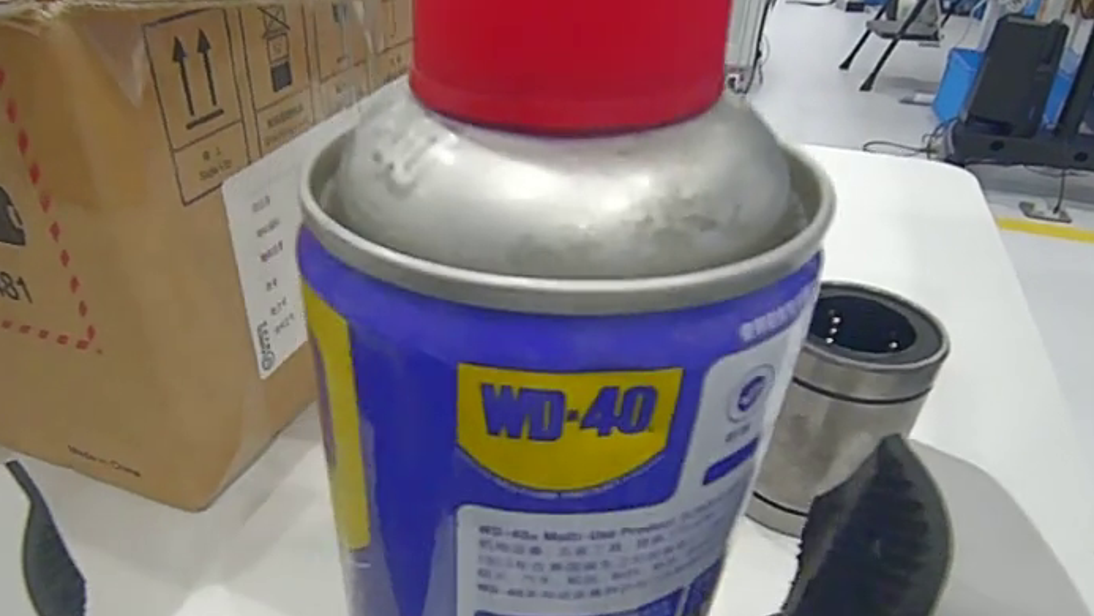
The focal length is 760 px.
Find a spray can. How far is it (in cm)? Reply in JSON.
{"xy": [559, 258], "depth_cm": 7.5}
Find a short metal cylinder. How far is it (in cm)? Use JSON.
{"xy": [869, 362], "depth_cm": 20.9}
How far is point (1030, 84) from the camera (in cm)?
201.4
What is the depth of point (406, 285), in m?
0.079
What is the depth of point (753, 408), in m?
0.086
